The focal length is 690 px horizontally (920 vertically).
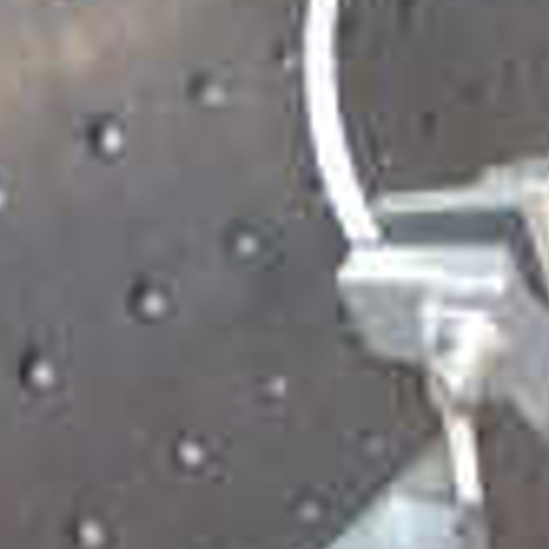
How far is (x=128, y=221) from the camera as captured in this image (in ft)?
0.41

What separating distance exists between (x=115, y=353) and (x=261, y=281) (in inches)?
1.42

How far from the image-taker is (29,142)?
114 millimetres

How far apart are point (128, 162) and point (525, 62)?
0.16 metres

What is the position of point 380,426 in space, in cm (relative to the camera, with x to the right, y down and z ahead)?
(2.7, 2.8, 17.1)

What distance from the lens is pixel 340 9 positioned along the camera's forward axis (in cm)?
16.5

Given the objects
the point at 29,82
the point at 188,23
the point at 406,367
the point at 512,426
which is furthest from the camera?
the point at 512,426

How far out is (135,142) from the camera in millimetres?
127

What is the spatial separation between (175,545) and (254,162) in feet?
0.20

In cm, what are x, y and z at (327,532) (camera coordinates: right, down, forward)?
(1.3, 4.5, 15.9)

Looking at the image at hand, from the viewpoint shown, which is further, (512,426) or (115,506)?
(512,426)

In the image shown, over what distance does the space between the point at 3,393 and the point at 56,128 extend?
0.04m

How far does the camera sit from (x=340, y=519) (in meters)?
0.16

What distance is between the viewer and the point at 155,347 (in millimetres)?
130

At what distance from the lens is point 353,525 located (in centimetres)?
16.4

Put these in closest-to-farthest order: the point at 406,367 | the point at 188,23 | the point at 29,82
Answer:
the point at 29,82 → the point at 188,23 → the point at 406,367

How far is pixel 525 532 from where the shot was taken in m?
0.22

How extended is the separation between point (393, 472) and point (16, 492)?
9.8 centimetres

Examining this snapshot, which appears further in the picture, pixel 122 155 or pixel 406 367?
pixel 406 367

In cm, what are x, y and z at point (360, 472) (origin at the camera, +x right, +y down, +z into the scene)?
(2.1, 3.6, 16.6)

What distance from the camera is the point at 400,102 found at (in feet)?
0.59

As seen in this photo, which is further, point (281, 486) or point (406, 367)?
point (406, 367)
